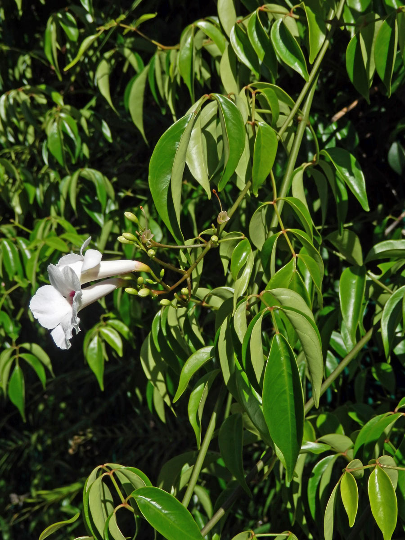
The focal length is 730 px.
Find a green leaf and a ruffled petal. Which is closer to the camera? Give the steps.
Green leaf: at (283, 402), depth ≈ 28.1 cm
Ruffled petal: at (49, 307), depth ≈ 32.1 cm
Compare the depths: 28.1 < 32.1
Closer: green leaf
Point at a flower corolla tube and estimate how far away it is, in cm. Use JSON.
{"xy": [72, 294], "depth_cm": 32.2}
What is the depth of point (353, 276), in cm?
37.8
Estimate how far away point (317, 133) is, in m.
0.465
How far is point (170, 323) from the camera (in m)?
0.364
